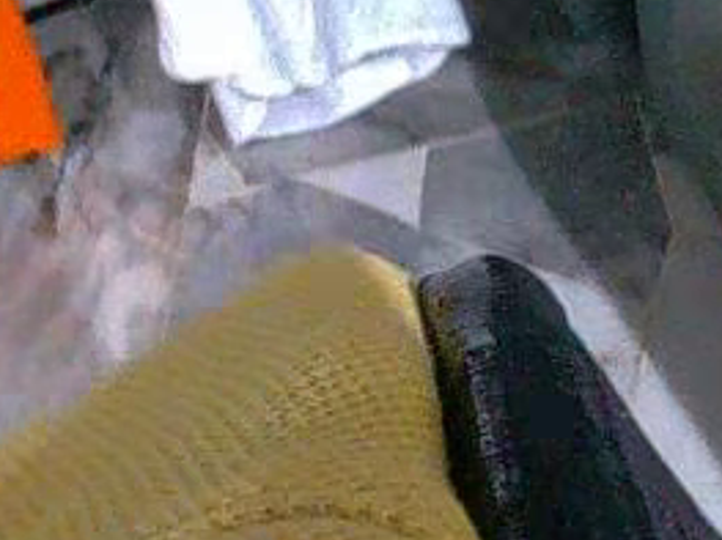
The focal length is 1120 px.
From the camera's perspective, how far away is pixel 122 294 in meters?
1.02

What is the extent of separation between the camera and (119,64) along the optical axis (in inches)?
47.52

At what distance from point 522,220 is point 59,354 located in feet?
1.43

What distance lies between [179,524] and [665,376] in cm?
86.6

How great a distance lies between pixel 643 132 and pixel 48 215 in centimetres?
58.0

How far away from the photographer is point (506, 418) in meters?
0.07

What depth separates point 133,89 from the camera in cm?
118.1

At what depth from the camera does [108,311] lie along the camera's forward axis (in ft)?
3.34

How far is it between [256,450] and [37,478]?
0.02m

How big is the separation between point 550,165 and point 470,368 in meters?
0.96

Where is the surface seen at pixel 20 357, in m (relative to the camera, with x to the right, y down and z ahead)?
(-0.312, 0.080, 1.003)

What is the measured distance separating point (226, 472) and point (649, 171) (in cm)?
97.2

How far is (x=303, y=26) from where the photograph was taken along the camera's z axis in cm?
81.5

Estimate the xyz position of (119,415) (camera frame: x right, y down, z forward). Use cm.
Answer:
(-1.7, 1.0, 7.9)

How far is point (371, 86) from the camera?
931mm

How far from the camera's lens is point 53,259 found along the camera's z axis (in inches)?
41.89

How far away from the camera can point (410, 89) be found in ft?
3.64

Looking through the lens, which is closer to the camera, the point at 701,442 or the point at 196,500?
the point at 196,500

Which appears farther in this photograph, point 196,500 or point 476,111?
point 476,111

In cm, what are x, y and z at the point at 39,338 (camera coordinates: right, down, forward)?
(-29.7, 6.3, 101.2)
